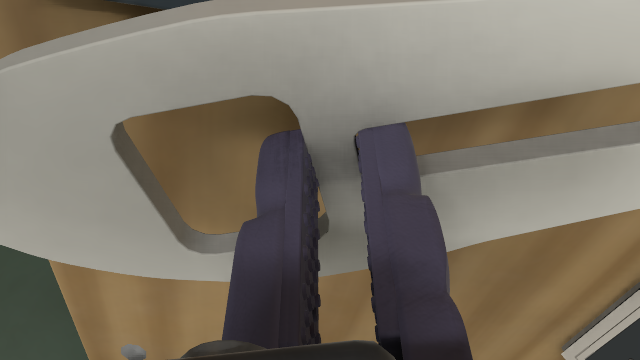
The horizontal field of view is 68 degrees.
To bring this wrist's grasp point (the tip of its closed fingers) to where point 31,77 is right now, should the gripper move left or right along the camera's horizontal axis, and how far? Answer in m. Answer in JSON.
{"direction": "left", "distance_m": 0.057}

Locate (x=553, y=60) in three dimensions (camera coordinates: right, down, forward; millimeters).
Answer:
(47, -24, 94)

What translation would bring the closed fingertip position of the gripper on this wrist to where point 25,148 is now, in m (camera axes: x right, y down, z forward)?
(-0.067, 0.000, -0.009)

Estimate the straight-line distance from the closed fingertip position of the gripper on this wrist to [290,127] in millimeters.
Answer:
84

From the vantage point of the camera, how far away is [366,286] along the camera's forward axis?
290mm

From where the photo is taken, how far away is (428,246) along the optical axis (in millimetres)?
82

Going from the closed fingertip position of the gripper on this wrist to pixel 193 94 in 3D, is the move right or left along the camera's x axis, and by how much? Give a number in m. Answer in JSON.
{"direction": "left", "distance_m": 0.025}

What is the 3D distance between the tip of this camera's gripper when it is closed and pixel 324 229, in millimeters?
26

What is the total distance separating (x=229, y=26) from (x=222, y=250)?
0.073 meters

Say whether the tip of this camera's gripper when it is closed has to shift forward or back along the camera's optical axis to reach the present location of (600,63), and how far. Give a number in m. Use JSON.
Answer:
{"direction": "back", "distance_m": 0.024}

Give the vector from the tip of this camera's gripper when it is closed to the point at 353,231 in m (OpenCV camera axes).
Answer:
(0.011, 0.022, 0.014)

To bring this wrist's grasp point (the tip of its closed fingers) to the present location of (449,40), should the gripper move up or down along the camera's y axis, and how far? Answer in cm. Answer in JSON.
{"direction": "up", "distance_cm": 2.0}

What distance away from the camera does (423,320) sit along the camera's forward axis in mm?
72

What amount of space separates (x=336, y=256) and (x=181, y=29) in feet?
0.259

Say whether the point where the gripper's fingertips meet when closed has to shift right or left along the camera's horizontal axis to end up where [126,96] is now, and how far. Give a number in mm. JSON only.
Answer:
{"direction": "left", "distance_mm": 39}

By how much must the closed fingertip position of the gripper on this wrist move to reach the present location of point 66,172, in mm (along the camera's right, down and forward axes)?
(-60, 5, -3)

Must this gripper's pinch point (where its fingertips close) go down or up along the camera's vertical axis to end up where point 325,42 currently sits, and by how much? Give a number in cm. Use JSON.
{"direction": "up", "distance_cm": 1.9}

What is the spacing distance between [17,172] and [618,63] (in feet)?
0.449

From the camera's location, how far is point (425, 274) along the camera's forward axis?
0.079m

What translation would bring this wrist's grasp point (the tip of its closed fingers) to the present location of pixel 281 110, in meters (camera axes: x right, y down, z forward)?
(-0.014, -0.021, 0.076)
